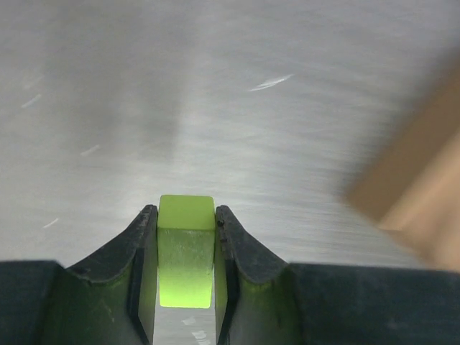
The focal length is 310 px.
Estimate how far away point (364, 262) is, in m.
0.342
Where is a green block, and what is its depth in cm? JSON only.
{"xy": [185, 218], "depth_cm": 12.9}
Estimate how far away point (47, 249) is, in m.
0.273
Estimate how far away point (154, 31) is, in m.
0.232
